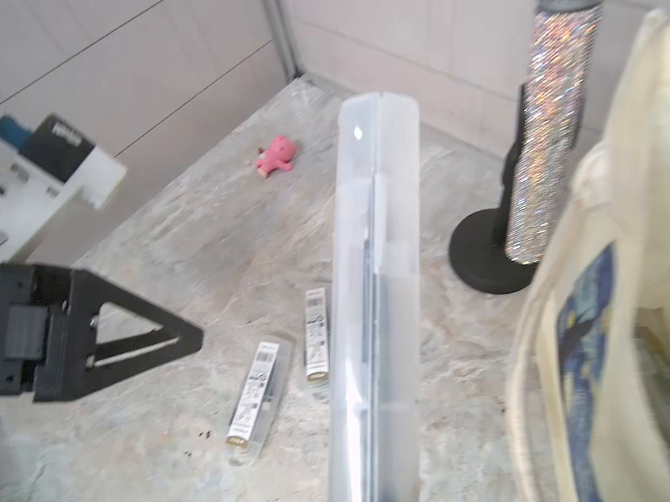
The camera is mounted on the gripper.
the spot at pixel (167, 402) z-depth: 0.460 m
the spot at pixel (15, 380) range from camera: 0.226 m
farther from lens, the spot at pixel (537, 50) or the spot at pixel (19, 76): the spot at pixel (19, 76)
range offset the spot at pixel (88, 117) behind the spot at pixel (125, 427): 0.173 m
